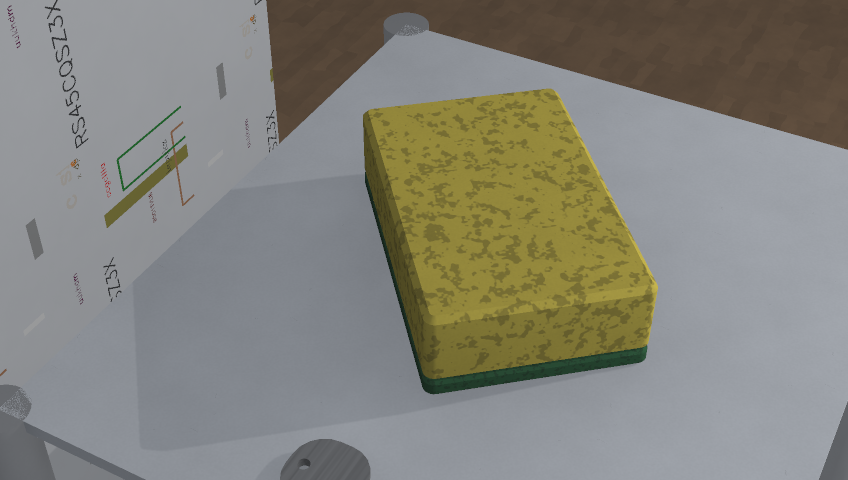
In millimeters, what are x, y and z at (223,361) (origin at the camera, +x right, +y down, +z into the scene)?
(-64, 39, 394)

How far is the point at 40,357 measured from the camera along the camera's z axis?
788 millimetres

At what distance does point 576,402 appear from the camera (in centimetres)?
38.1

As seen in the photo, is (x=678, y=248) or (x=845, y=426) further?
(x=845, y=426)

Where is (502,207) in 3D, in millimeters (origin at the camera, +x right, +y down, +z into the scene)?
(26, -11, 401)

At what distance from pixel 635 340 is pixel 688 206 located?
3.45 inches

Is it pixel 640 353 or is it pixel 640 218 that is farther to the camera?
pixel 640 218

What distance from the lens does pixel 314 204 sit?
0.455m

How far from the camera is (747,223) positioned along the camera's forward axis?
44.7 cm

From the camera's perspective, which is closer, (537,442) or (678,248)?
(537,442)

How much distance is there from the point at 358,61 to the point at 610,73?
0.481 metres

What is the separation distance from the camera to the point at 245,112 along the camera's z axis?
92.0cm

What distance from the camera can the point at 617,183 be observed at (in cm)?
46.5

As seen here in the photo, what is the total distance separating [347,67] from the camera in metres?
2.344

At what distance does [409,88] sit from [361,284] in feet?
0.398

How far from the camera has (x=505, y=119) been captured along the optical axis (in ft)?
1.440

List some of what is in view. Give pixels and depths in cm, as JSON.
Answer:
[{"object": "sponge", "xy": [503, 242], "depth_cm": 38.8}]

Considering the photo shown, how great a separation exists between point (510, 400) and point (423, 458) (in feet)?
0.116
